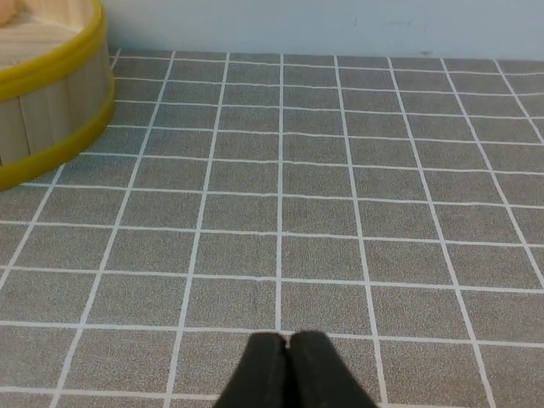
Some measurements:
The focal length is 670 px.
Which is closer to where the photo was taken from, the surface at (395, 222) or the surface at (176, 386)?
The surface at (176, 386).
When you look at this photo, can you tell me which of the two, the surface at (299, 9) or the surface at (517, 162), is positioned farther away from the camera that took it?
The surface at (299, 9).
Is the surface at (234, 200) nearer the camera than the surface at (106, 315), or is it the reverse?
The surface at (106, 315).
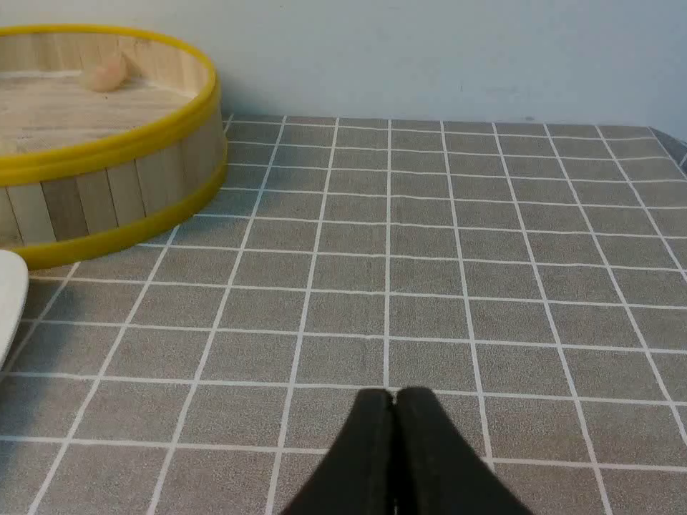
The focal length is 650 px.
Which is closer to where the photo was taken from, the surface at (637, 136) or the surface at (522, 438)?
The surface at (522, 438).
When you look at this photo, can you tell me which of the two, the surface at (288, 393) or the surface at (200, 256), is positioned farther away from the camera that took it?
The surface at (200, 256).
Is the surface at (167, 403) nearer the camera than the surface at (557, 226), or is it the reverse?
The surface at (167, 403).
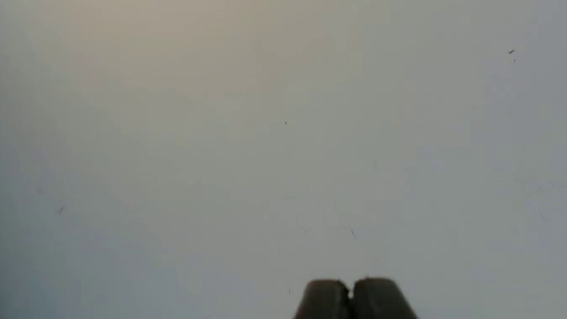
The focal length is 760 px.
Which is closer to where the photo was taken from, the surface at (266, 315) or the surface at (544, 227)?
The surface at (544, 227).
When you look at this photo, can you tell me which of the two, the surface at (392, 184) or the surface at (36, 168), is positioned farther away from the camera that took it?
The surface at (36, 168).
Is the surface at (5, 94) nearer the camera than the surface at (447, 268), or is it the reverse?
The surface at (447, 268).
